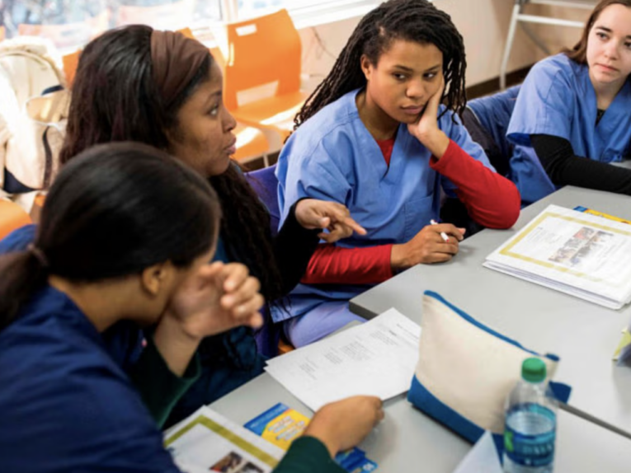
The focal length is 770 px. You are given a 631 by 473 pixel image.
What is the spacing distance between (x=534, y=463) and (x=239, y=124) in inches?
99.2

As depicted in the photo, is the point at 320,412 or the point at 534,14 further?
the point at 534,14

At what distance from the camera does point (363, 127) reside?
180 cm

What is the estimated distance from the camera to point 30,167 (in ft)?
8.48

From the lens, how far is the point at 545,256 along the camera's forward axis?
1.61m

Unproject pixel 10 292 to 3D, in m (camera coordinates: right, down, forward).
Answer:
(-0.35, 0.06, 0.90)

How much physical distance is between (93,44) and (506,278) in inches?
35.7

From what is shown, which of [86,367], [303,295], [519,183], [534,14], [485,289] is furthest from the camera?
[534,14]

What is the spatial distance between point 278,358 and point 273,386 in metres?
0.08

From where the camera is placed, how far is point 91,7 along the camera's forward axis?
138 inches

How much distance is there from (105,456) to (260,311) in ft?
2.68

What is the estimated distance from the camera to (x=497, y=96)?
7.79ft

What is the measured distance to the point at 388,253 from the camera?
68.2 inches

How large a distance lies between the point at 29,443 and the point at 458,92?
1.41m

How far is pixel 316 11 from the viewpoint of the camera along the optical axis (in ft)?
13.8

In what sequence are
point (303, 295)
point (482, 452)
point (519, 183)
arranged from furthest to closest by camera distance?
point (519, 183) → point (303, 295) → point (482, 452)

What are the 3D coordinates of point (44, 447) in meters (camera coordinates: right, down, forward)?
(-0.28, 0.22, 0.81)

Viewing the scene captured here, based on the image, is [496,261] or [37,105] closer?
[496,261]

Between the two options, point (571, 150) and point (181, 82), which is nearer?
point (181, 82)

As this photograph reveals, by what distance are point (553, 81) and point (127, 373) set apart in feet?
4.96

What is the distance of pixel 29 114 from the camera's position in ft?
8.54

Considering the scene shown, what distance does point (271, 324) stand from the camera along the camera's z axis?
5.95ft

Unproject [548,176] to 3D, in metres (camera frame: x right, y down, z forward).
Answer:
(0.65, -0.17, 2.13)
